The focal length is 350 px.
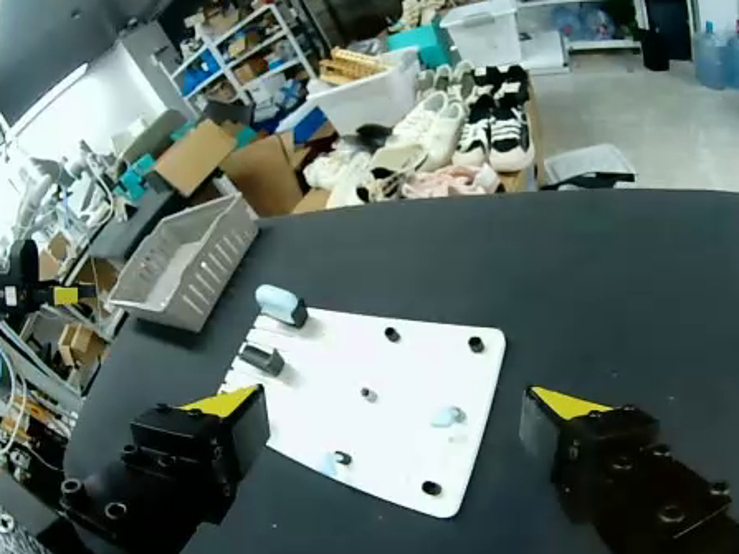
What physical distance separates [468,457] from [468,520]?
0.162ft

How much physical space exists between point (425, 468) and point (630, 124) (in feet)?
6.882

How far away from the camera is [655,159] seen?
120.3 cm

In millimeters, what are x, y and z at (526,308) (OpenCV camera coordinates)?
(138, 29, 285)

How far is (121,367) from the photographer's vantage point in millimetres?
559

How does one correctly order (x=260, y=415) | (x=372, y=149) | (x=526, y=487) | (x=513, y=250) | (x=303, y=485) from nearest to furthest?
(x=260, y=415), (x=526, y=487), (x=303, y=485), (x=513, y=250), (x=372, y=149)

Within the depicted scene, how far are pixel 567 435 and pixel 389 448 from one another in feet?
0.703

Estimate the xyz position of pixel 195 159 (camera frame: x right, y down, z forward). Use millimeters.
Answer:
(-753, -492, 1306)

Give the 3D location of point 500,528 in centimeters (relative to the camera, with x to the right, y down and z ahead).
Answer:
(8.6, 17.7, 18.4)

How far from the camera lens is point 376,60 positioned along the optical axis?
1153mm

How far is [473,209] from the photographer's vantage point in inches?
15.57

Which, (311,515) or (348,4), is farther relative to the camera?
(348,4)

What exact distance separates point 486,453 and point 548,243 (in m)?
0.209

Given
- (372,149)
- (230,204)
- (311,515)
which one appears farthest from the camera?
(372,149)

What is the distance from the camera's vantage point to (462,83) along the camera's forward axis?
41.81 inches

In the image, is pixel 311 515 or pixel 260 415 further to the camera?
pixel 311 515

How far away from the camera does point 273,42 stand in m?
2.996

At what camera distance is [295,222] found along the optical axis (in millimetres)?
569

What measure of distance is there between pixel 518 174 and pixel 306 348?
0.667 meters

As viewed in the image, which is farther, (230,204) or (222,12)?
(222,12)

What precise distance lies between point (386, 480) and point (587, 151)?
66.84 inches

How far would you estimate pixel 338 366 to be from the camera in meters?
0.329

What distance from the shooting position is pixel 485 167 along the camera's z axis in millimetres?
689
